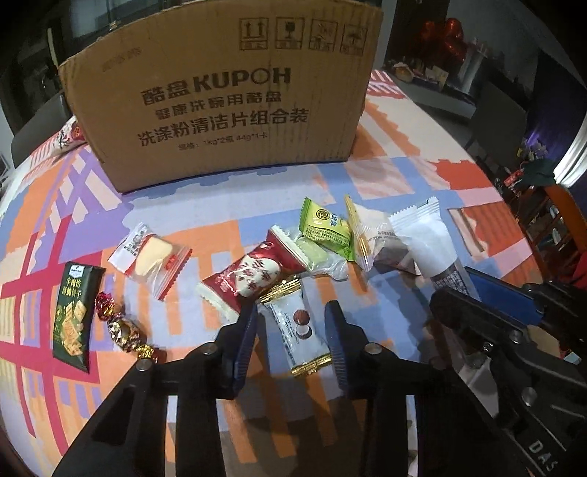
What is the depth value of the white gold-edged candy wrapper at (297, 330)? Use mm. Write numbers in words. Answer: One hundred twenty-five millimetres.
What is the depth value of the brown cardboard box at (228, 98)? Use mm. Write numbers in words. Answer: One hundred twenty-six millimetres.
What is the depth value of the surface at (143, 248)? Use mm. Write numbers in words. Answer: One hundred forty millimetres.
